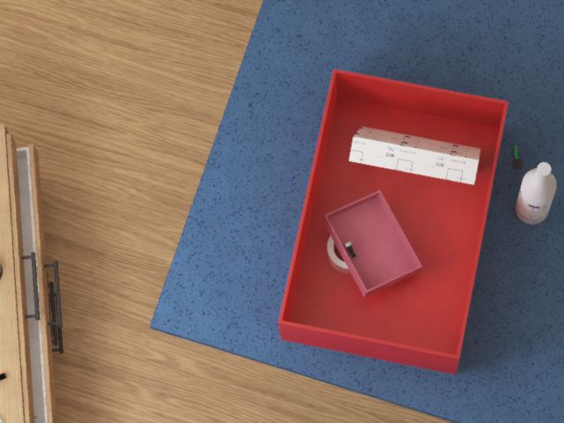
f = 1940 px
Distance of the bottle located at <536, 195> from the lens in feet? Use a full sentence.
The camera depth at the bottle located at <536, 195> is 14.0 feet.
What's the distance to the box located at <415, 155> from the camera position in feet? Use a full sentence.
The range from the camera to the box located at <415, 155> is 14.1 feet.
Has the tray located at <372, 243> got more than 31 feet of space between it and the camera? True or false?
false
